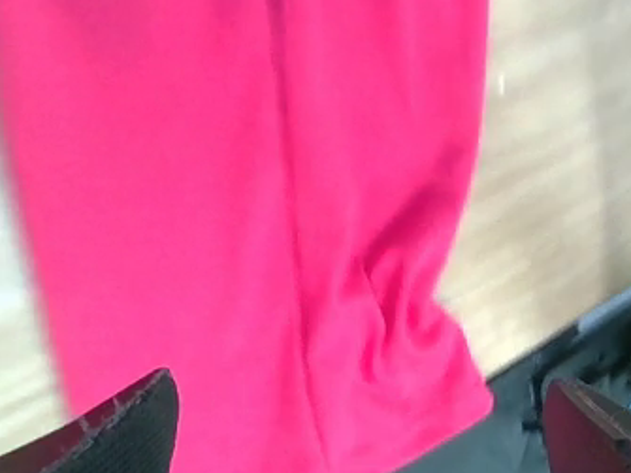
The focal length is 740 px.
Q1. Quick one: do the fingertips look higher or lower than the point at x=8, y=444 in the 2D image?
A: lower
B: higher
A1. B: higher

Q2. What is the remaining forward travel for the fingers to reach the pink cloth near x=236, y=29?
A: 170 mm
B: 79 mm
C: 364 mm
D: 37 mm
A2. A: 170 mm

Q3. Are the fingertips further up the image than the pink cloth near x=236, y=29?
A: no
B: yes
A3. A: no

